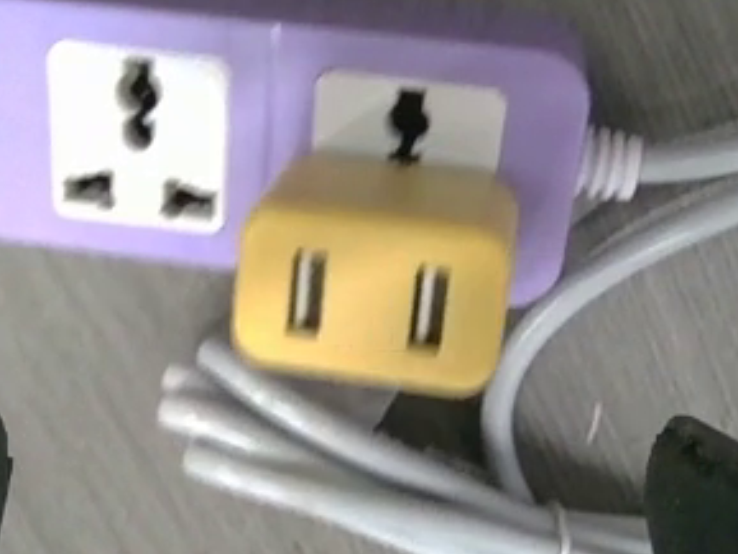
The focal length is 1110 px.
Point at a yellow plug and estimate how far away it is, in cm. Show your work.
Position in the image: (371, 282)
Opposite edges: (240, 256), (506, 288)
Apparent size = sqrt((506 - 240)^2 + (288 - 256)^2) = 268 px
Real size ≈ 3.9 cm
Depth = focal length * real size / apparent size = 1110 * 3.9 / 268 = 16.2 cm
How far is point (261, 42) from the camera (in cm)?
19.3
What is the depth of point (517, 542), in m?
0.23
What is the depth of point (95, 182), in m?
0.21
